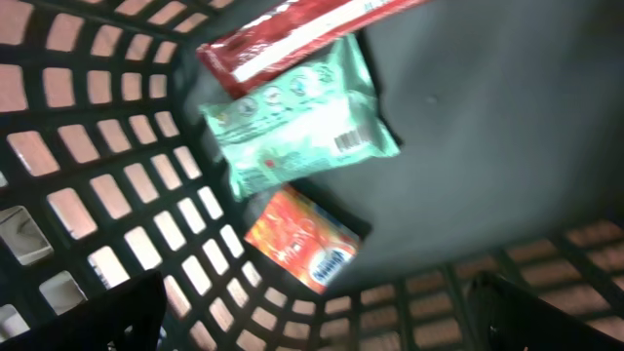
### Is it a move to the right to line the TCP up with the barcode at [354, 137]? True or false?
true

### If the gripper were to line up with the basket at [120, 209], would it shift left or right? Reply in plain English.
Going by the photo, left.

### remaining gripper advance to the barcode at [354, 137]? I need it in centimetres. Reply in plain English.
Roughly 12.3 cm ahead of the tips.

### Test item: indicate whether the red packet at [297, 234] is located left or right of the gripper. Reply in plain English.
From what I can see, left.

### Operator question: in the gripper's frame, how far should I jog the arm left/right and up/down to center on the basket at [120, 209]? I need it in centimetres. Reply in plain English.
The gripper should go 11.1 cm left and 2.5 cm down.

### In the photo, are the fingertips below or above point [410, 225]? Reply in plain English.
The fingertips appear below point [410, 225] in the photo.

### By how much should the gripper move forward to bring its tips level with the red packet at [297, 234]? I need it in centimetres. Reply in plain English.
About 11.8 cm along the axis.

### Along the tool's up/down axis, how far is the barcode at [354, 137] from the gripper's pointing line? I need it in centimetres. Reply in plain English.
Looks like 0.4 cm up.

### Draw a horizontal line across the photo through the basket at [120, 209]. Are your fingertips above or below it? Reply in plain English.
In the photo, the fingertips are below the basket at [120, 209].

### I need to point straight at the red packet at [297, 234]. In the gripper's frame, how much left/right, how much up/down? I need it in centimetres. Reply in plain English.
Go 1.2 cm left and 6.8 cm down.

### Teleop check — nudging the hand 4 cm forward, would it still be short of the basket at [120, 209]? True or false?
true

